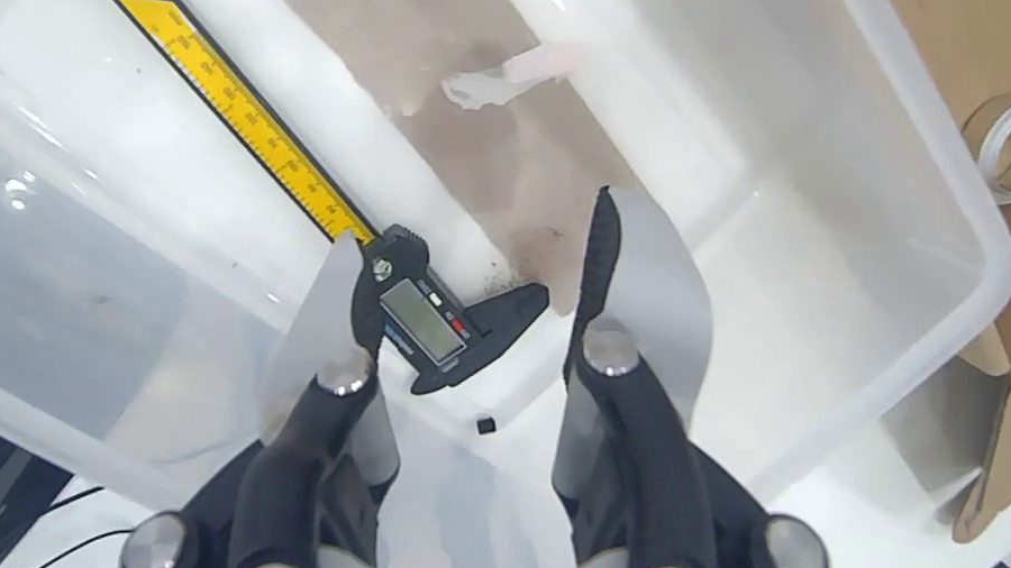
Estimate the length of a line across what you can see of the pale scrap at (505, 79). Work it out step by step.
Physical size ≈ 5.0 cm
Edge pixels: (449, 100), (577, 54)
Size in the image = √((577 − 449)² + (100 − 54)²) = 136 px
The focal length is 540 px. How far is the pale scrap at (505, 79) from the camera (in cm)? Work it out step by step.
Depth = focal length × physical size ÷ size in the image = 540 × 5.0 ÷ 136 = 19.9 cm
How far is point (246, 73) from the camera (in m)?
0.180
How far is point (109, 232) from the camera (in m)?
0.190
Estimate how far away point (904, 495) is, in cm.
33.9
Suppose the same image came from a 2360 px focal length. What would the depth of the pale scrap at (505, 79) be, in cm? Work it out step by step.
Depth = focal length × physical size ÷ size in the image = 2360 × 5.0 ÷ 136 = 86.8 cm
